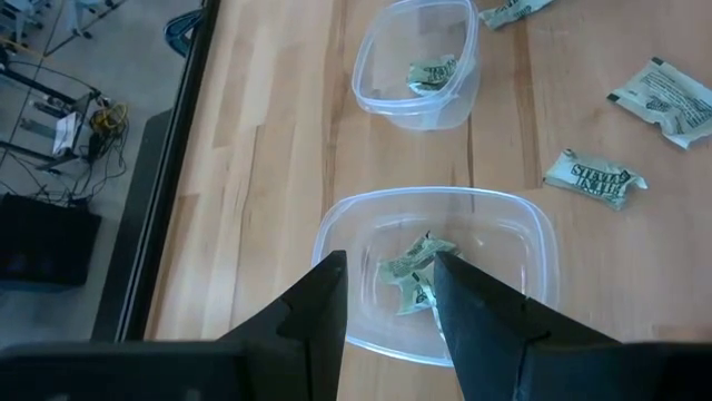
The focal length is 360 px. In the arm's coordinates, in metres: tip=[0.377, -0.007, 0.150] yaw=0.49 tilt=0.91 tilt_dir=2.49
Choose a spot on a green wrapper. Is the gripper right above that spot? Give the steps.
Green wrapper: pixel (414, 271)
Where the gripper would land: (485, 322)
Offset right in the image ≈ -0.037 m
Offset up in the image ≈ 0.033 m
Image right, in the arm's axes = (cos(yaw), sin(yaw)) = (cos(0.49), sin(0.49)) = (0.882, 0.471)
Image up, in the arm's axes = (-sin(yaw), cos(yaw)) = (-0.471, 0.882)
Move = offset right × image right + offset up × image up = -0.037 × (0.882, 0.471) + 0.033 × (-0.471, 0.882) = (-0.048, 0.012) m
Target = tip + move = (0.377, -0.007) + (-0.048, 0.012) = (0.329, 0.005) m
Distance to move = √((-0.048)² + 0.012²) = 0.049 m
Lined up (within 0.02 m)? 0.049 ≥ 0.02, so no
